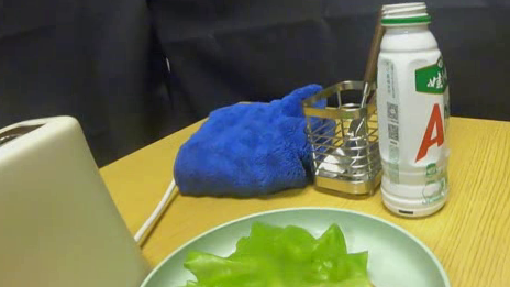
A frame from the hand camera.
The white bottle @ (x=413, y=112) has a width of 5.3 centimeters.
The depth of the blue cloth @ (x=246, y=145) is 37.0 centimeters.
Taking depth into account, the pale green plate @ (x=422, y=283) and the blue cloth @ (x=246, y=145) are 23.8 centimeters apart.
